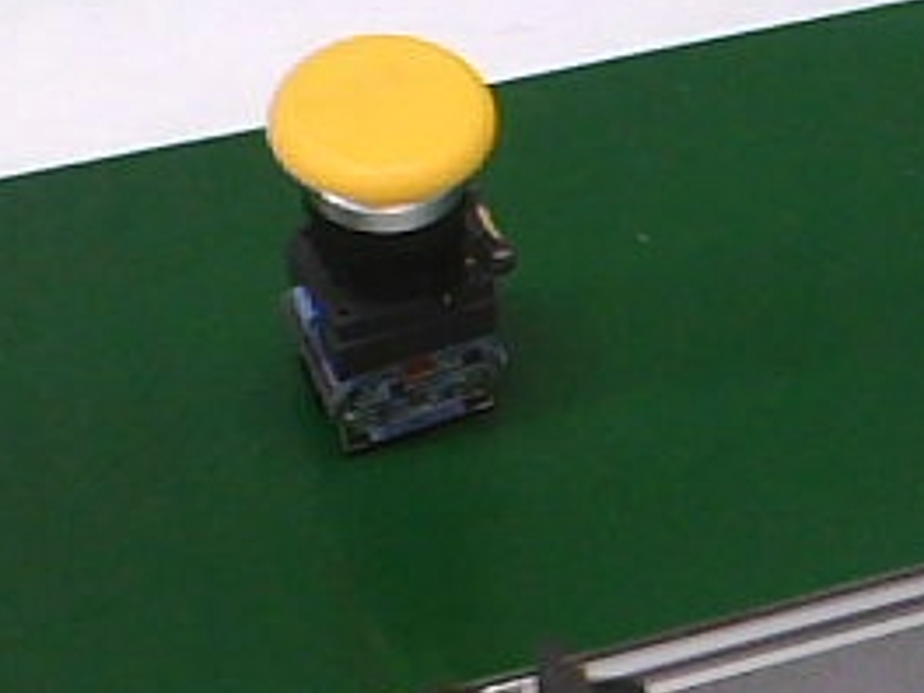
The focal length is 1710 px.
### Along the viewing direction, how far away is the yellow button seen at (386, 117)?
It's 0.274 metres away.

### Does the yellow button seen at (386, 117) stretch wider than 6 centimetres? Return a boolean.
false

